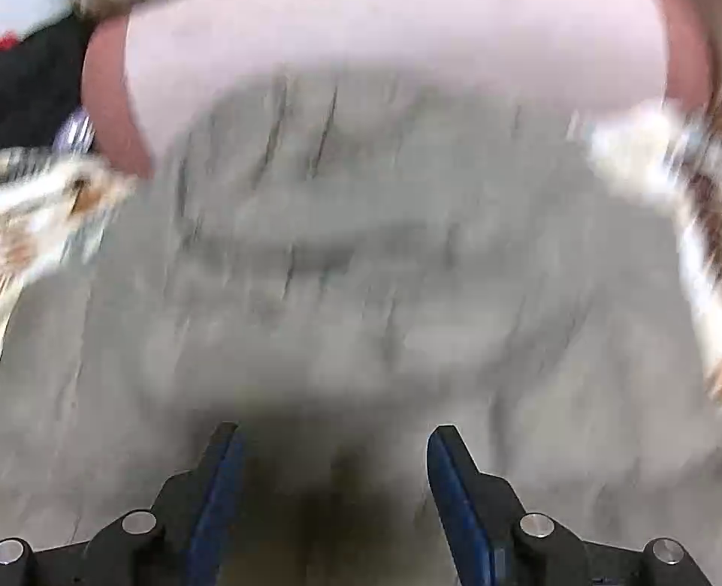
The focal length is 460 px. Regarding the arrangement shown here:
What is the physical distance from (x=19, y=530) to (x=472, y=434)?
0.28 metres

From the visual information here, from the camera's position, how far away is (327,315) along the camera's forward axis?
0.680ft

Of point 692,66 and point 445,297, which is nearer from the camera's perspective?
point 445,297

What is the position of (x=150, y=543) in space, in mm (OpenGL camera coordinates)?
(-36, -43, -65)

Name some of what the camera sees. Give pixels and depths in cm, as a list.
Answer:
- jacket (342, 262): 20.4 cm

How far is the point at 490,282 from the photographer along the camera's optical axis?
8.07 inches

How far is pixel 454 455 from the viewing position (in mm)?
97

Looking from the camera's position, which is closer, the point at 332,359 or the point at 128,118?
the point at 332,359

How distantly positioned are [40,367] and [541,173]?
0.31 m

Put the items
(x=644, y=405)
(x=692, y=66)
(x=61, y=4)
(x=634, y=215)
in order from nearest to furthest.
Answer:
1. (x=644, y=405)
2. (x=634, y=215)
3. (x=692, y=66)
4. (x=61, y=4)

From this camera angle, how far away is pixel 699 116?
0.44 m

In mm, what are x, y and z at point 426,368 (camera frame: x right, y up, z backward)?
(30, -34, -208)

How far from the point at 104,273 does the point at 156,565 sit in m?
0.22

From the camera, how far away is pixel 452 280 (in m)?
0.20

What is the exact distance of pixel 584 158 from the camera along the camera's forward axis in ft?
0.86

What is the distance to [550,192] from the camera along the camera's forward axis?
0.24 meters

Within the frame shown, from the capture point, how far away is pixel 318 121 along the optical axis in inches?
10.47

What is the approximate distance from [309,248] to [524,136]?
16.2 cm
